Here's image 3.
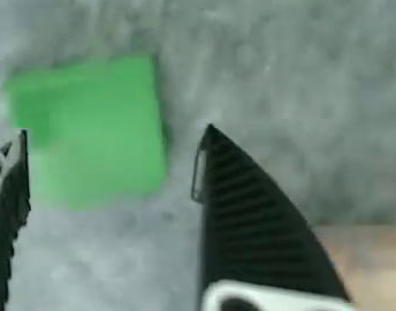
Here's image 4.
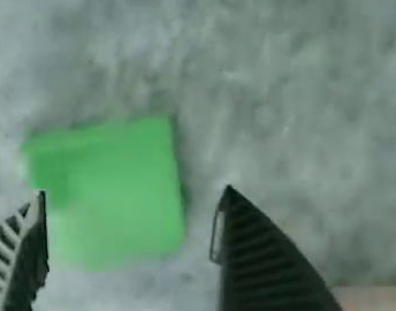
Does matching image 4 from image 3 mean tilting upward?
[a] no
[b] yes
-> [b] yes
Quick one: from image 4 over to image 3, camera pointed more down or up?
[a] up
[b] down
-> [b] down
